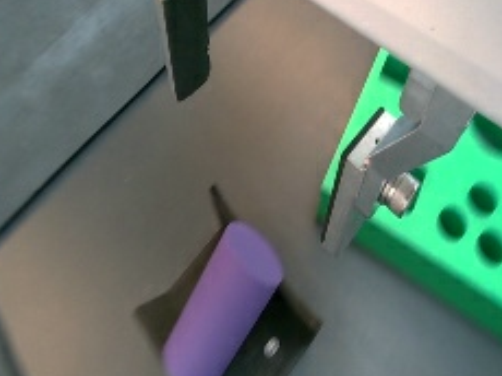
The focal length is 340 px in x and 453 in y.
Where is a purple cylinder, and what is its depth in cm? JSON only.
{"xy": [243, 272], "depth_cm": 23.0}
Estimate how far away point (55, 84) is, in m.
0.37
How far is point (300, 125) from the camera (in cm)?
37.6
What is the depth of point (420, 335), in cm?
30.3
